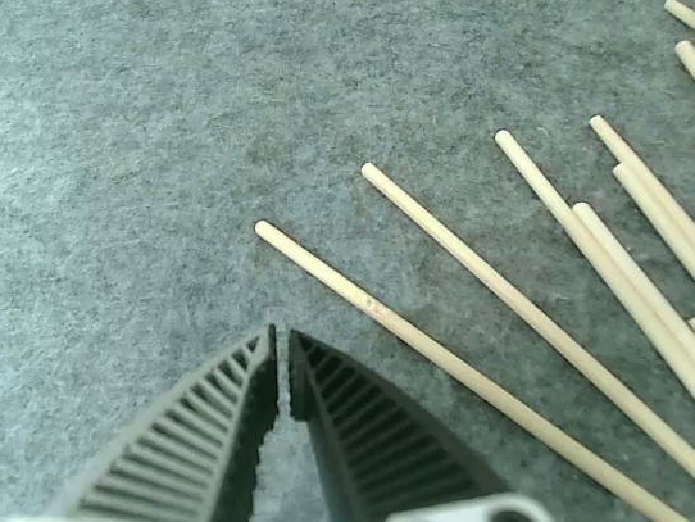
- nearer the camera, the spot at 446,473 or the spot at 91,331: The spot at 446,473
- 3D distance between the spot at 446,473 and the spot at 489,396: 4in
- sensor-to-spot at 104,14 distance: 11in
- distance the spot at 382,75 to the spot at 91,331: 6in
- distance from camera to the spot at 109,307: 8in
